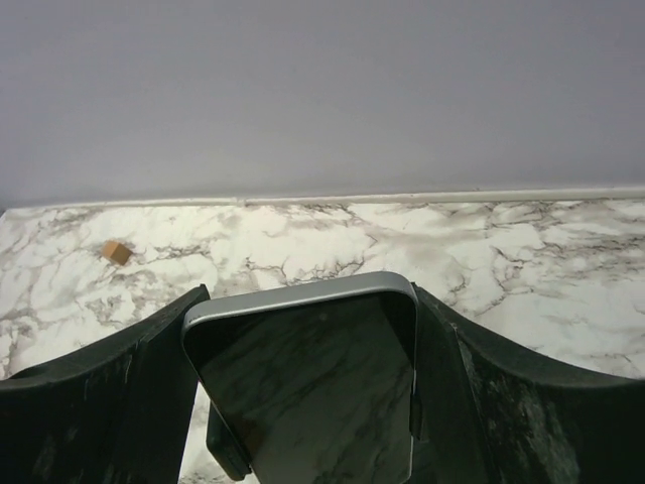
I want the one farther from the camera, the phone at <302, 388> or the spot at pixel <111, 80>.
The spot at pixel <111, 80>
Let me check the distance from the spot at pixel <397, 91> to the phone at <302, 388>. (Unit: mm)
278 millimetres
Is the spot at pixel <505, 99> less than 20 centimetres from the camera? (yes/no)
No
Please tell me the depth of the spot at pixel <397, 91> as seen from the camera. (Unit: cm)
33.5 centimetres
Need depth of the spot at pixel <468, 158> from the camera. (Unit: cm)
38.2 centimetres
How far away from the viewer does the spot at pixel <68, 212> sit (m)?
0.701 metres
